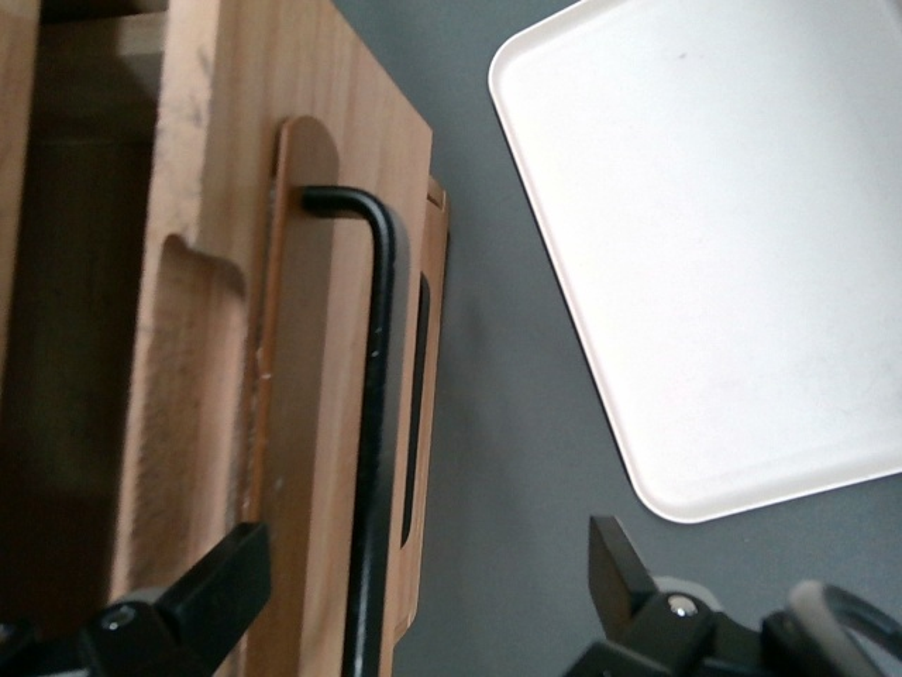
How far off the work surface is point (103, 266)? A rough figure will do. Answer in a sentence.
Point (103, 266) is 201 mm above the work surface.
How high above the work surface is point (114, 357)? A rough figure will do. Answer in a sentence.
Relative to the work surface, the height of point (114, 357) is 193 mm.
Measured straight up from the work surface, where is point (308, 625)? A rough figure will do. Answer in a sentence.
Measured up from the work surface, point (308, 625) is at 259 mm.
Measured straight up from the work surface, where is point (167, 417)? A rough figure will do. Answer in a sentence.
Point (167, 417) is 311 mm above the work surface.
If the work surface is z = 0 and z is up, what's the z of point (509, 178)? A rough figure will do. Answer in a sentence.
Measured up from the work surface, point (509, 178) is at 0 mm.
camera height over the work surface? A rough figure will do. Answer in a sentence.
The camera is 419 mm above the work surface.
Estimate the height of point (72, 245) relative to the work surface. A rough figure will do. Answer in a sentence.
Relative to the work surface, the height of point (72, 245) is 208 mm.
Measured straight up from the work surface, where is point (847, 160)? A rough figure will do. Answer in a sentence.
Measured up from the work surface, point (847, 160) is at 0 mm.
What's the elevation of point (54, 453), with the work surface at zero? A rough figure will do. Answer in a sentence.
Measured up from the work surface, point (54, 453) is at 196 mm.
